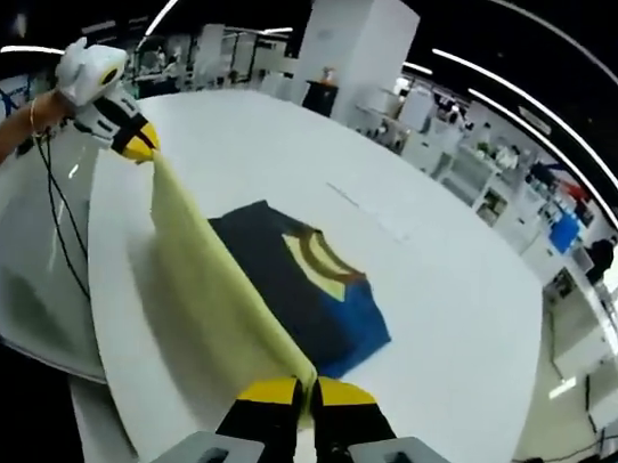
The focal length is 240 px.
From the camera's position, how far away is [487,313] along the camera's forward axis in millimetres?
408

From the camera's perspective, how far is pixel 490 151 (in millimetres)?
4251

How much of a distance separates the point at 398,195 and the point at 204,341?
65.1 centimetres

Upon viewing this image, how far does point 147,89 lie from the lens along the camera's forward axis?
3572 millimetres

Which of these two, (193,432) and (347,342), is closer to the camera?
(193,432)

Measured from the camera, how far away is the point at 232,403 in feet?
0.648

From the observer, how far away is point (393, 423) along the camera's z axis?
0.694ft

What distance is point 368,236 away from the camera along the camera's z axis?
48.8 centimetres

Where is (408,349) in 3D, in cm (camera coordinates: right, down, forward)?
(14.9, 16.8, 30.3)

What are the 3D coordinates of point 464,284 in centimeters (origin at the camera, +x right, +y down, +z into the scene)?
(35.5, 10.7, 45.8)

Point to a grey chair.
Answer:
(32, 269)

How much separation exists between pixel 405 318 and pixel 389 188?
18.65 inches

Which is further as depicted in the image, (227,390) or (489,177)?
(489,177)

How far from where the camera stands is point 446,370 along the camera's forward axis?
0.285 m

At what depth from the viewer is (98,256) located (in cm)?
28.6

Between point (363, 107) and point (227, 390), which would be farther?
point (363, 107)

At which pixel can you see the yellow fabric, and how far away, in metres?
(209, 281), 0.183 metres

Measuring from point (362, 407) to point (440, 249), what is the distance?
0.559m

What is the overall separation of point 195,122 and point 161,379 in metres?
0.937
